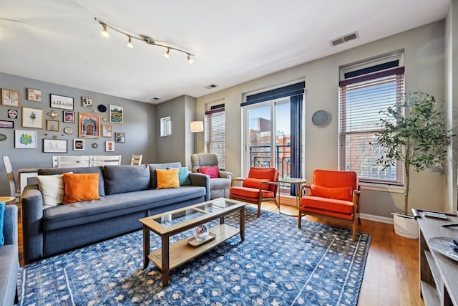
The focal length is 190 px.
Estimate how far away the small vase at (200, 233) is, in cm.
192.4
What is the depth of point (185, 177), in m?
3.677
